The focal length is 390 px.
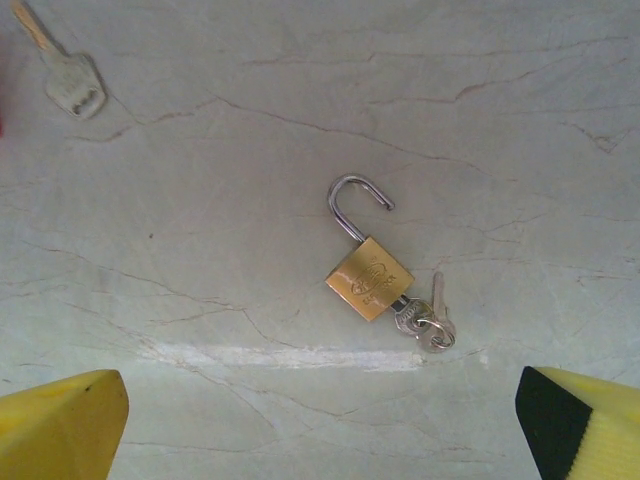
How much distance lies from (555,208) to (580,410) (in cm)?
9.5

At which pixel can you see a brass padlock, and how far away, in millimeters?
(368, 278), 148 millimeters

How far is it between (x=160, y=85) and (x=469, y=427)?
0.190 meters

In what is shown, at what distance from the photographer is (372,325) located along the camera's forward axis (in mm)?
162

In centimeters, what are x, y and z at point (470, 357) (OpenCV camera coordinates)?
(6.3, 4.7, 15.9)

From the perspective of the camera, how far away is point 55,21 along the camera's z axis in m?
0.156

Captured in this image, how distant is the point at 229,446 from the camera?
180 mm

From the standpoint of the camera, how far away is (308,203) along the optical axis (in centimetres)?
15.7

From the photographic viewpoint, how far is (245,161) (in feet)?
0.514

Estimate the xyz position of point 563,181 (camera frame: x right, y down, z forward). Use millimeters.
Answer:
(92, -22, 144)

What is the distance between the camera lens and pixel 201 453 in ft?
0.597

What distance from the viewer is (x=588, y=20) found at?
0.134 metres

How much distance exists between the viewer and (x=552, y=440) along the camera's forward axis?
0.081m

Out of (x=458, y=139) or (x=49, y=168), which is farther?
(x=49, y=168)

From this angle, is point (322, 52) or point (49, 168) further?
point (49, 168)

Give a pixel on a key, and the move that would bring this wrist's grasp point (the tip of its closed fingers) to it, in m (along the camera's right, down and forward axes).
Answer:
(412, 317), offset (0.038, -0.004, 0.065)

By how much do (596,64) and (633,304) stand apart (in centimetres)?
9.0

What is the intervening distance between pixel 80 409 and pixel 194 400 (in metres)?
0.108
